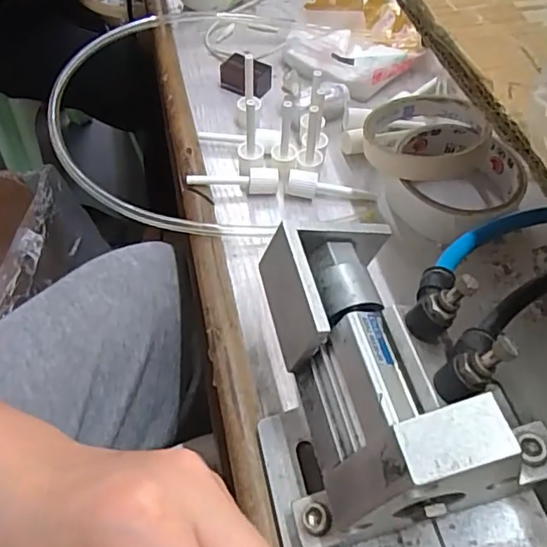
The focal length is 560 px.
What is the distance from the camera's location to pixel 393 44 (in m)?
0.480

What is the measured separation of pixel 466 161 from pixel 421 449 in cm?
22.0

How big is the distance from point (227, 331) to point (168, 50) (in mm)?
293

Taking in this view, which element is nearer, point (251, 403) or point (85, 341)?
point (251, 403)

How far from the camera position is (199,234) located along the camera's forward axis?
36.9 cm

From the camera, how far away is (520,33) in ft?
0.884

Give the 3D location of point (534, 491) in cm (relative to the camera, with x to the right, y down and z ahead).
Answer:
(10.3, 8.5, 25.0)

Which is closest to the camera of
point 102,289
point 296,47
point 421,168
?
point 421,168

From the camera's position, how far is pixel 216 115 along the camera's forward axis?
448 millimetres

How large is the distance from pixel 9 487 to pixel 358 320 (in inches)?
5.41

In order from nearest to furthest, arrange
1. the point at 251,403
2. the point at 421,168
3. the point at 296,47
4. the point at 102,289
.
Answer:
the point at 251,403
the point at 421,168
the point at 102,289
the point at 296,47

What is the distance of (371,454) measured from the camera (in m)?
0.218

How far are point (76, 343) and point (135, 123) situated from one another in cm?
56.3

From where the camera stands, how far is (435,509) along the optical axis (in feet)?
0.736

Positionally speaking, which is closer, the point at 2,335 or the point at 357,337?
the point at 357,337

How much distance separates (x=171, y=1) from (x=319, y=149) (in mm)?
279

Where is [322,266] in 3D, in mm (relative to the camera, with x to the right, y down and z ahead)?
(23, -5, 278)

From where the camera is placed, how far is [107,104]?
0.854 m

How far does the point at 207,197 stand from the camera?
1.289 feet

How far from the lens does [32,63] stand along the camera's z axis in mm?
799

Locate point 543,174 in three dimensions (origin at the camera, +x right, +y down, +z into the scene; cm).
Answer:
(10.3, -3.9, 21.9)

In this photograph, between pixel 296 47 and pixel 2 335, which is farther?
pixel 296 47

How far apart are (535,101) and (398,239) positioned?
0.184 metres
